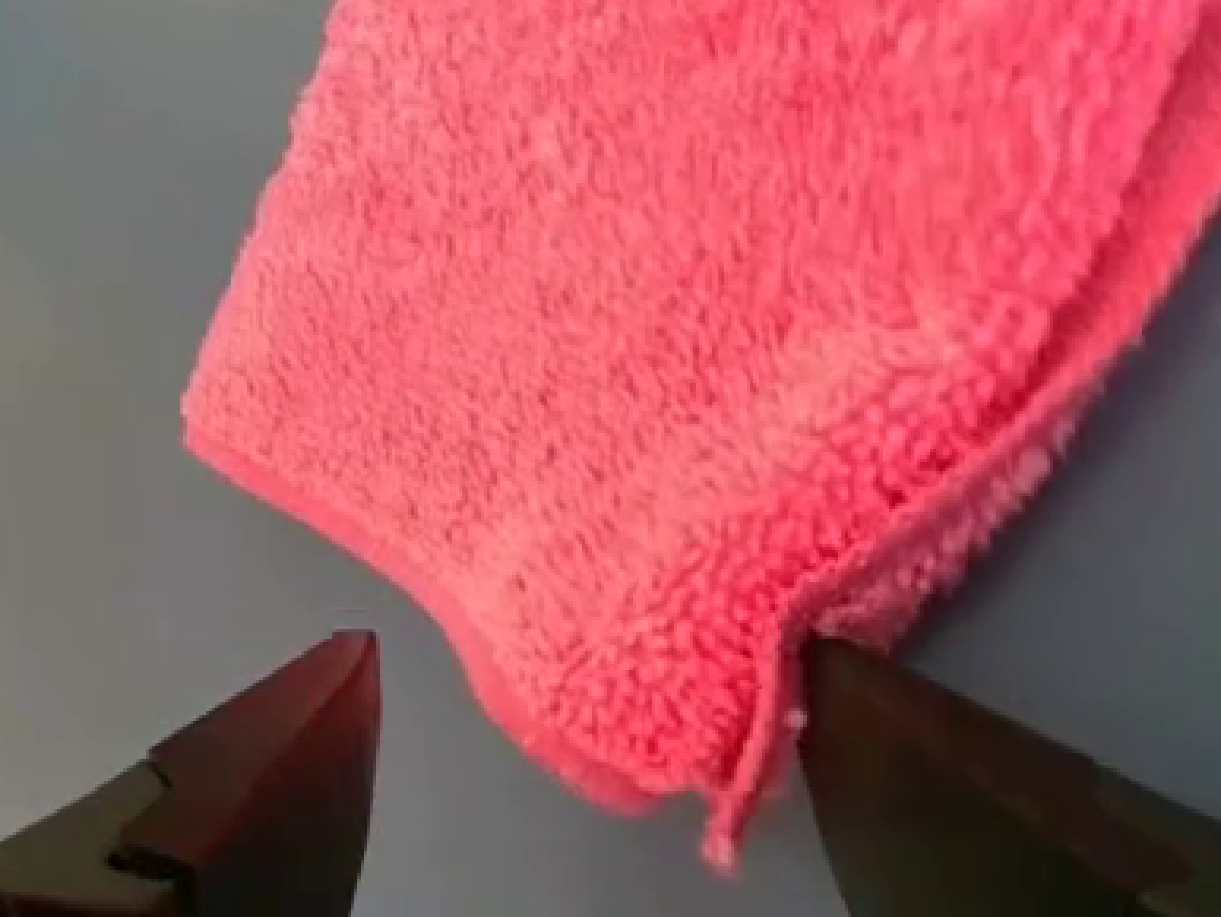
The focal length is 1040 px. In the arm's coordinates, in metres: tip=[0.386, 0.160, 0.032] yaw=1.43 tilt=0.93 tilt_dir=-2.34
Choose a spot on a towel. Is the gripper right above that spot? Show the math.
Towel: pixel (741, 200)
Spot straight below the gripper: (652, 678)
Offset right in the picture ≈ 0.009 m
Offset up in the picture ≈ 0.057 m
Picture right, in the arm's axes = (cos(yaw), sin(yaw)) = (cos(1.43), sin(1.43)) = (0.140, 0.990)
Picture up, in the arm's axes = (-sin(yaw), cos(yaw)) = (-0.990, 0.140)
Move = offset right × picture right + offset up × picture up = 0.009 × (0.140, 0.990) + 0.057 × (-0.990, 0.140) = (-0.055, 0.017) m
New position = tip + move = (0.386, 0.160) + (-0.055, 0.017) = (0.331, 0.177) m
Length of the move = √((-0.055)² + 0.017²) = 0.058 m
Lined up (within 0.02 m)? 0.058 ≥ 0.02, so no
